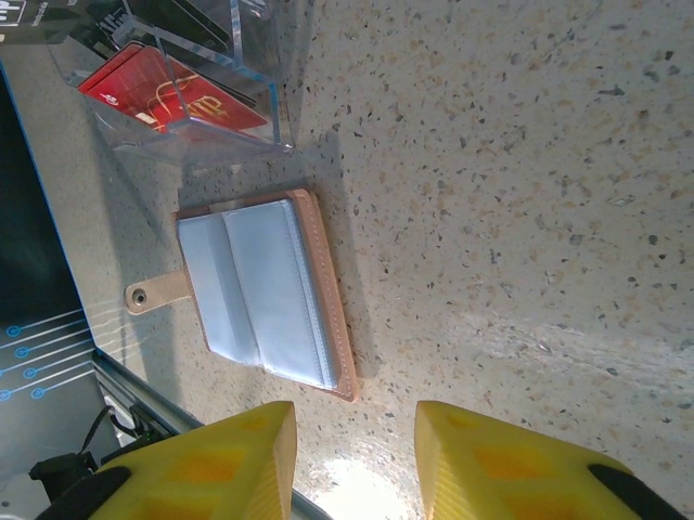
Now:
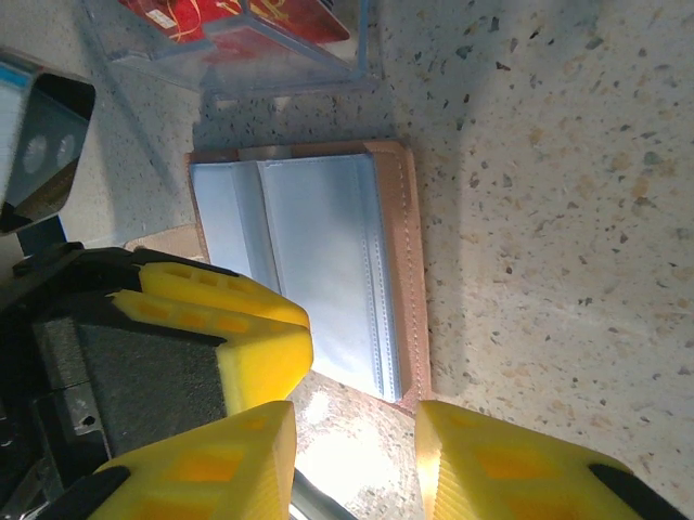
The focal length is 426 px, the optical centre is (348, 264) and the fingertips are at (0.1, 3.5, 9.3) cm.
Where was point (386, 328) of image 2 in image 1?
[317, 328]
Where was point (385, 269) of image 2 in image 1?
[311, 282]
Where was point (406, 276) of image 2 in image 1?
[324, 285]
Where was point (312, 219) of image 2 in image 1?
[260, 251]
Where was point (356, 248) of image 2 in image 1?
[290, 269]
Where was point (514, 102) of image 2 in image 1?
[367, 156]
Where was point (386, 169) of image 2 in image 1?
[301, 208]
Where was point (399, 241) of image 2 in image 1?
[317, 259]
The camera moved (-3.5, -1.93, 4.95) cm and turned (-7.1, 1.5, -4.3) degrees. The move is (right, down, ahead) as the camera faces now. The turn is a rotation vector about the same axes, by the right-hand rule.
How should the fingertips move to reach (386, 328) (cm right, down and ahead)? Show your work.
Same point in image 1: (317, 328)
Lens distortion: small
Corrected for the turn = (317, 328) rotated by (7.1, -1.5, 4.3) degrees = (303, 272)
Shift in x = 303 - 386 = -83 px
Pixels from centre = 303 - 348 = -45 px
Depth = (focal length · move right - pixels from centre · move ahead) / shift = (426 · (-3.5) - (-45) · 4.95) / (-83) = (-1491 - (-222.75)) / (-83) = -1268.25 / (-83) = 15.3 cm
Right of the camera = (x - centre x) · depth / focal length = (386 - 348) · 15.3 / 426 = 1.4 cm
Down from the camera = (y - centre y) · depth / focal length = (328 - 264) · 15.3 / 426 = 2.3 cm
From the fingertips = (right, down, depth) - fingertips = (1.4, 2.3, 15.3) - (0.1, 3.5, 9.3) = (1.3, -1.2, 6.0) cm
Between the fingers? no
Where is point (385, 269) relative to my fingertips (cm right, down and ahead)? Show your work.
Same point in image 1: (311, 282)
Lens distortion: small
Corrected for the turn = (311, 282) rotated by (7.1, -1.5, 4.3) degrees = (300, 226)
Shift in x = 300 - 385 = -85 px
Pixels from centre = 300 - 348 = -48 px
Depth = (focal length · move right - pixels from centre · move ahead) / shift = (426 · (-3.5) - (-48) · 4.95) / (-85) = (-1491 - (-237.6)) / (-85) = -1253.4 / (-85) = 14.7 cm
Right of the camera = (x - centre x) · depth / focal length = (385 - 348) · 14.7 / 426 = 1.3 cm
Down from the camera = (y - centre y) · depth / focal length = (269 - 264) · 14.7 / 426 = 0.2 cm
From the fingertips = (right, down, depth) - fingertips = (1.3, 0.2, 14.7) - (0.1, 3.5, 9.3) = (1.2, -3.3, 5.4) cm
Between the fingers? no
